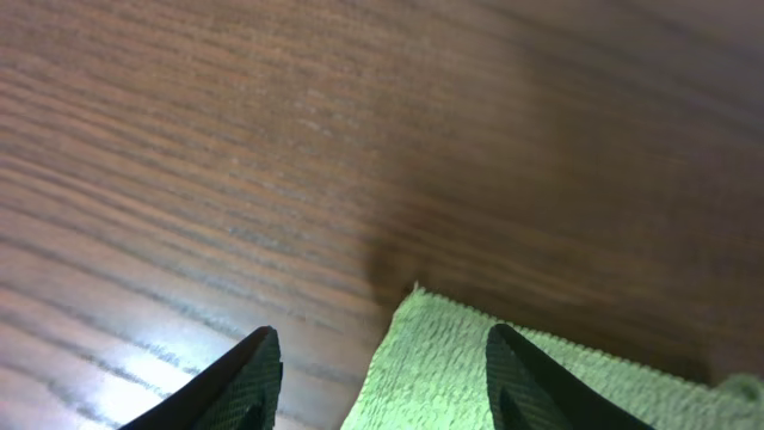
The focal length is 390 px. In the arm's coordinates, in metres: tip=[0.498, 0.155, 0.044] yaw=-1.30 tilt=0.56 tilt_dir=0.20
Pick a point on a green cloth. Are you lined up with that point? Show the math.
Green cloth: pixel (423, 392)
Spot straight below the gripper: (372, 324)
Gap right in the image ≈ 0.019 m
Gap up in the image ≈ -0.024 m
Image right, in the arm's axes = (cos(yaw), sin(yaw)) = (cos(-1.30), sin(-1.30)) = (0.267, -0.964)
Image up, in the arm's axes = (-sin(yaw), cos(yaw)) = (0.964, 0.267)
Move = gap right × image right + gap up × image up = 0.019 × (0.267, -0.964) + (-0.024) × (0.964, 0.267) = (-0.018, -0.025) m
Goal = tip + move = (0.498, 0.155) + (-0.018, -0.025) = (0.480, 0.130) m
Distance to move = √((-0.018)² + (-0.025)²) = 0.031 m
Lined up (within 0.02 m)? 0.031 ≥ 0.02, so no
